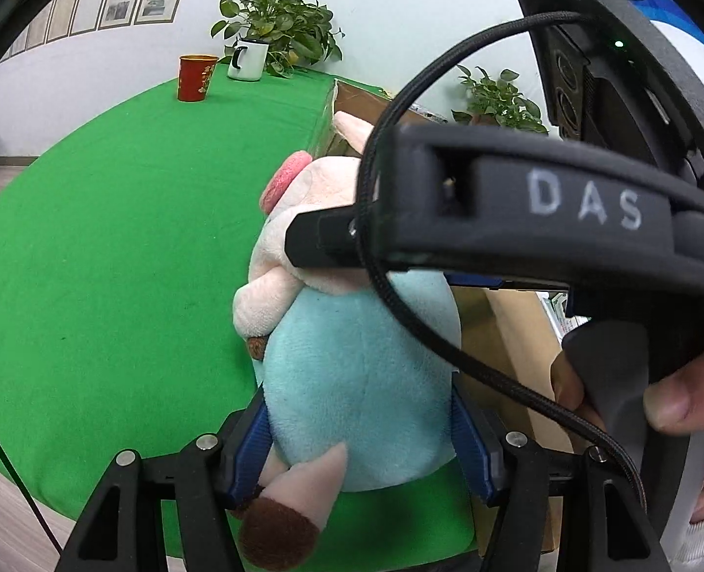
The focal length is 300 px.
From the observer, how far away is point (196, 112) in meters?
0.40

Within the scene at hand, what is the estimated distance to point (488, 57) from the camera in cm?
97.3

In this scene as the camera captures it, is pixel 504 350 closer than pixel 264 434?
No

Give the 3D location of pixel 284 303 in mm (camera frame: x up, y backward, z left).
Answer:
(-7, -116, 26)

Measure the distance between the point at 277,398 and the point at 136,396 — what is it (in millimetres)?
108

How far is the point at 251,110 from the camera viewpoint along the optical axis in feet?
1.53

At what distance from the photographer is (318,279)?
0.10 m

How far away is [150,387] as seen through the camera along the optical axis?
141mm

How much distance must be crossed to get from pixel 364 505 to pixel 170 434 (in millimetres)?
119

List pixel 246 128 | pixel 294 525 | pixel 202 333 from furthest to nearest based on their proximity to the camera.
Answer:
pixel 246 128 → pixel 202 333 → pixel 294 525

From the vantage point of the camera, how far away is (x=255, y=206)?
11.01 inches

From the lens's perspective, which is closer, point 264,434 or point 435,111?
point 264,434

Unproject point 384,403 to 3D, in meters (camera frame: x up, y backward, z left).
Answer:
(-0.041, -0.100, -0.011)

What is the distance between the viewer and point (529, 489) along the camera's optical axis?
0.169 ft

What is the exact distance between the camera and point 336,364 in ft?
0.33

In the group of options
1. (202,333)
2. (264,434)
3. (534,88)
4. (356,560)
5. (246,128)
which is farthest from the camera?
(534,88)

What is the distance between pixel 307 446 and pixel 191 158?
0.34m

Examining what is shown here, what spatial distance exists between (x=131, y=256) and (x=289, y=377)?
18.4cm

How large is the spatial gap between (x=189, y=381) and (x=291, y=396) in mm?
97

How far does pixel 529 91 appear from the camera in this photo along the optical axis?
105.3 cm

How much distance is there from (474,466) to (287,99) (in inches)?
28.24

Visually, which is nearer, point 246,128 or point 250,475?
point 250,475

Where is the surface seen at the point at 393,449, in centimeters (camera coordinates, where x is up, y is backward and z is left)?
(-6.1, -10.0, -1.5)
